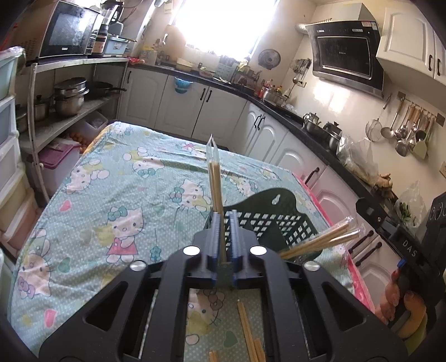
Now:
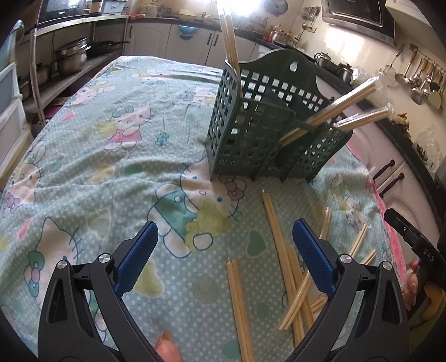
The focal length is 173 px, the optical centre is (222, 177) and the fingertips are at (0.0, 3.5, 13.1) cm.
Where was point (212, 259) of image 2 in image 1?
[198, 350]
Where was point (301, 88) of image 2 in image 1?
[280, 214]
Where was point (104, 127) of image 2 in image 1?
[102, 232]
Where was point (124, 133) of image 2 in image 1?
[121, 245]
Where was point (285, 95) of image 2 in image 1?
[265, 222]
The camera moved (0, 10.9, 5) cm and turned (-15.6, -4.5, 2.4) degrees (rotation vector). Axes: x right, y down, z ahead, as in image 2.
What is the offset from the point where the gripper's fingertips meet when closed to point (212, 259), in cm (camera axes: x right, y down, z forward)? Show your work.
Match in image 1: (198, 350)
Lens distortion: too large to triangulate
Estimated depth: about 14.5 cm
Right of the camera: about -0.9 cm
Down from the camera: about 7.5 cm
From the fingertips = (right, down, depth) - fingertips = (-0.9, 7.5, 14.5) - (0.0, 3.5, 13.1) = (-0.9, 4.0, 1.4) cm
Would closing now pinch that exact spot? no
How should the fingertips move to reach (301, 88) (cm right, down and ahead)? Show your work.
Match in image 1: (280, 214)
Lens distortion: too large to triangulate
Estimated depth: about 20.0 cm
Right of the camera: about 11.0 cm
Down from the camera: about -12.6 cm
From the fingertips = (right, down, depth) - fingertips = (11.0, -12.6, 20.0) - (0.0, 3.5, 13.1) = (11.0, -16.1, 6.9) cm
Would closing now pinch that exact spot? no
